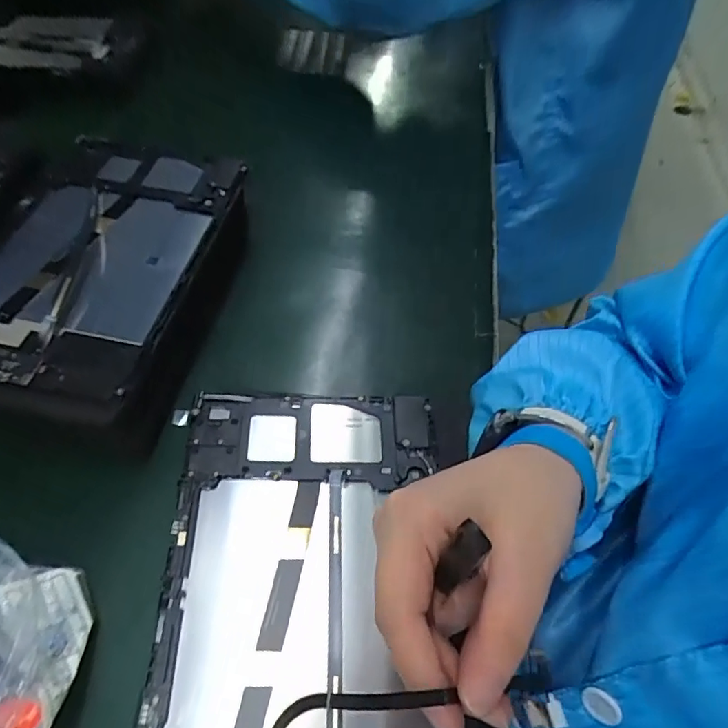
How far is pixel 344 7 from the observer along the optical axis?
23.60 inches

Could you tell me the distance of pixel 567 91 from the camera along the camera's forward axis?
680 millimetres

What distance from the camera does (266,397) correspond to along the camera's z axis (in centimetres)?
33.5

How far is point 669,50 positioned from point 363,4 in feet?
1.355

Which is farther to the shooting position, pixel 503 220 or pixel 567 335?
pixel 503 220

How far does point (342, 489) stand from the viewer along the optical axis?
0.982ft

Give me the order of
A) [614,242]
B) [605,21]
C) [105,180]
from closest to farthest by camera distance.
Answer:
[105,180] → [605,21] → [614,242]

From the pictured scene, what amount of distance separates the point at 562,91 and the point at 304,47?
329mm

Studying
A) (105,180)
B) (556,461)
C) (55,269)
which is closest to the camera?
(556,461)

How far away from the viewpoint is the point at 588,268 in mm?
905

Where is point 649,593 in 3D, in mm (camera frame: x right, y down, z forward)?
(132, 107, 248)

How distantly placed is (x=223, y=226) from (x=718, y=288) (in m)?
0.309

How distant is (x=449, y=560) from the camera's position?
182 millimetres

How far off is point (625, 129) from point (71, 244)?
67.1 cm

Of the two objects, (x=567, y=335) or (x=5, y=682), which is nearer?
(x=5, y=682)

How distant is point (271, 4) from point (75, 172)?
0.358 m

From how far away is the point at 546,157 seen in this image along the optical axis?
0.729 metres

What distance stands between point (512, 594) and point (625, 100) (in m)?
0.704

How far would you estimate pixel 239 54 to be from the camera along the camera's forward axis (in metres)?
0.696

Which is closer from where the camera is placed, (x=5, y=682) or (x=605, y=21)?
(x=5, y=682)

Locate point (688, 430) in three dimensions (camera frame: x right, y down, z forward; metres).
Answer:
(0.158, 0.035, 0.274)

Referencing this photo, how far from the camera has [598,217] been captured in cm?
82.5

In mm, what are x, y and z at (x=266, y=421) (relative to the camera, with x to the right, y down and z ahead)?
(-61, 37, 326)
